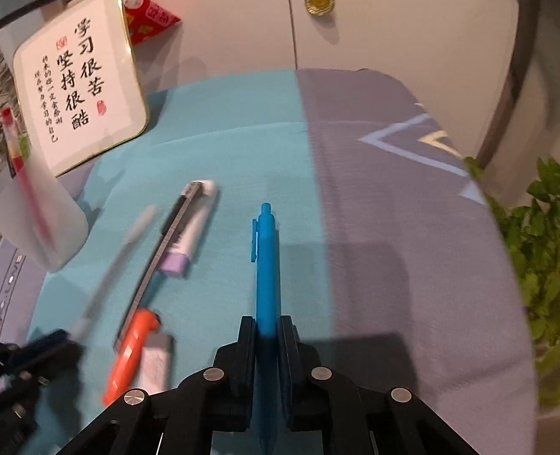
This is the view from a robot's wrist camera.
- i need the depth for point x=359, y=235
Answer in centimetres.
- roughly 16.4 cm
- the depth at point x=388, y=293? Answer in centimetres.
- roughly 13.9 cm
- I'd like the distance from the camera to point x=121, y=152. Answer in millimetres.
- roughly 260 mm
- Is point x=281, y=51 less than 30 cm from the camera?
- no
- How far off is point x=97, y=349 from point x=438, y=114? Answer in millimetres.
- roughly 751 mm
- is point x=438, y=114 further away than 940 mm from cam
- no
